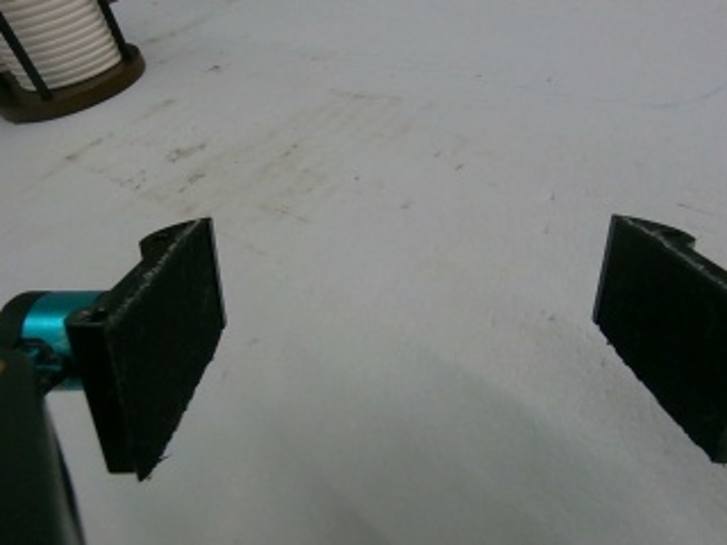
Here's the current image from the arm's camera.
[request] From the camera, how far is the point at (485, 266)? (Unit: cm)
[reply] 16.8
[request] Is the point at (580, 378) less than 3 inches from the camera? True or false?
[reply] false
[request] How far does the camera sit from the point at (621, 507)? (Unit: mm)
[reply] 109
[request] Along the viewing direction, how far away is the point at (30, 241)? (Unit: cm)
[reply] 22.9
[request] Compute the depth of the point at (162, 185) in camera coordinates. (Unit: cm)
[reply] 24.5
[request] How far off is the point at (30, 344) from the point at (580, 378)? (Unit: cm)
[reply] 12.5
